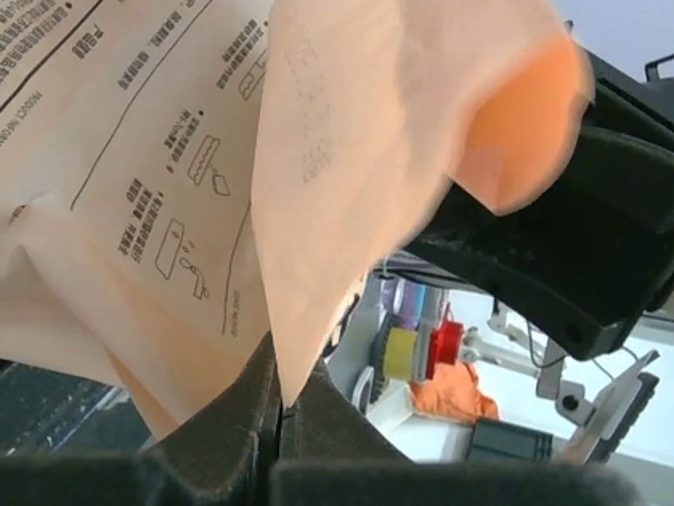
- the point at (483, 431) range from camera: 260 centimetres
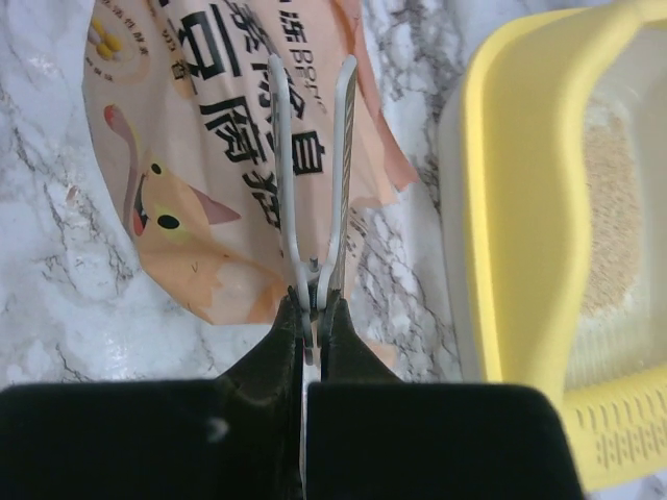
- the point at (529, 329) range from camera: 26 centimetres
